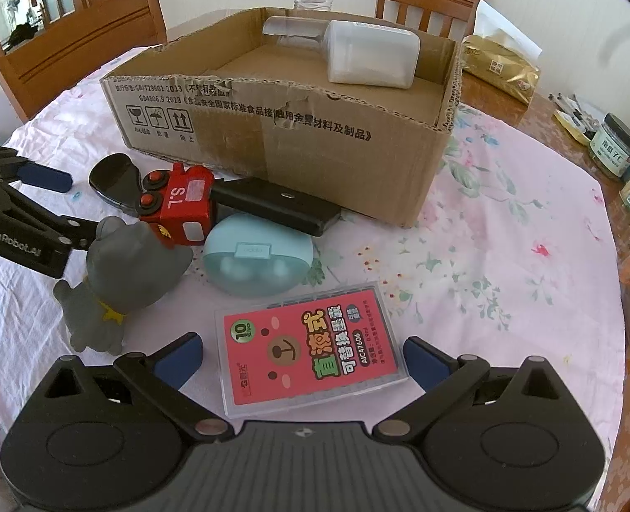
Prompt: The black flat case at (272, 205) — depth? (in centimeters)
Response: approx. 15.5 cm

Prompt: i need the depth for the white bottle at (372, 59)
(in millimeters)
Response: approx. 243 mm

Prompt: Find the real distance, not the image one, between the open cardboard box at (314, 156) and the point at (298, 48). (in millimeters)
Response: approx. 238 mm

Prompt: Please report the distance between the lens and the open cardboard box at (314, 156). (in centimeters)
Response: approx. 16.5 cm

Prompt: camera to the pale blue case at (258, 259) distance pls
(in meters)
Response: approx. 0.151 m

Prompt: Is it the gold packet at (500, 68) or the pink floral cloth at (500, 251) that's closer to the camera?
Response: the pink floral cloth

